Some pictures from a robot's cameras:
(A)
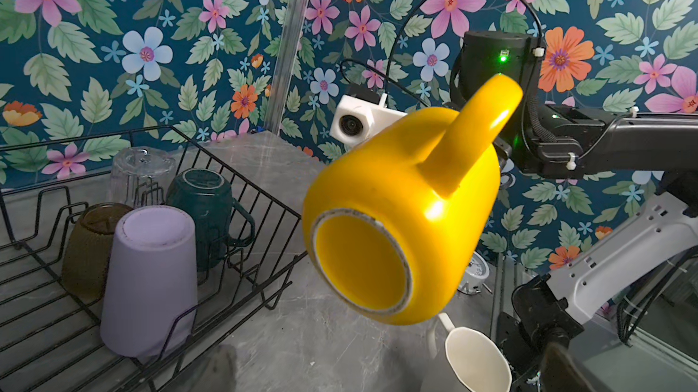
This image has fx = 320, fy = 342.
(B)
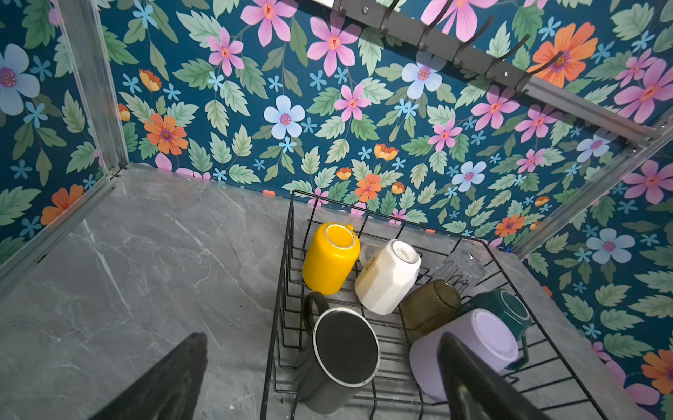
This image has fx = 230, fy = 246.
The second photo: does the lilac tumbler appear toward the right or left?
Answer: right
